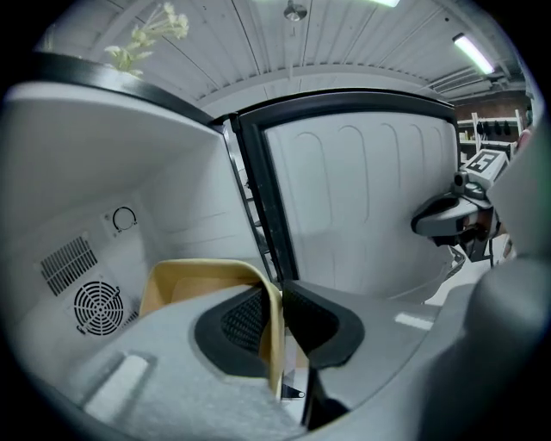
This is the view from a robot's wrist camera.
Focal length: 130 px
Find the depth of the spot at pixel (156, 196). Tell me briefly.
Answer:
Approximately 18.7 centimeters.
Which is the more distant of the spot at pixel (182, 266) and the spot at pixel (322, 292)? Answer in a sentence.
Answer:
The spot at pixel (182, 266) is more distant.
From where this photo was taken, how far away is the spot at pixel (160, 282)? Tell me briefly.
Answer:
Around 11.8 centimeters.
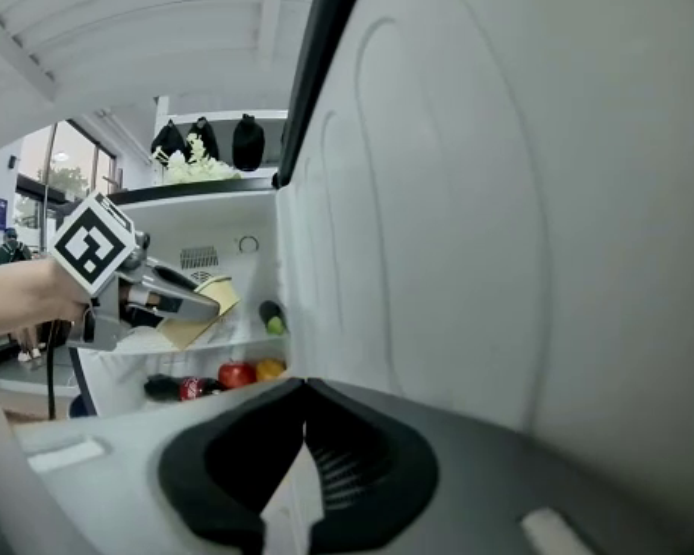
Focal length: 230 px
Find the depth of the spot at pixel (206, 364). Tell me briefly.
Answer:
Approximately 47.6 centimeters.
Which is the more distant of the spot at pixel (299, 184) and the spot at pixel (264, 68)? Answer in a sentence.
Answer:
The spot at pixel (264, 68) is more distant.
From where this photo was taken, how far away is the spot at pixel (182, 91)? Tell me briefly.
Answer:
Around 131.2 centimeters.
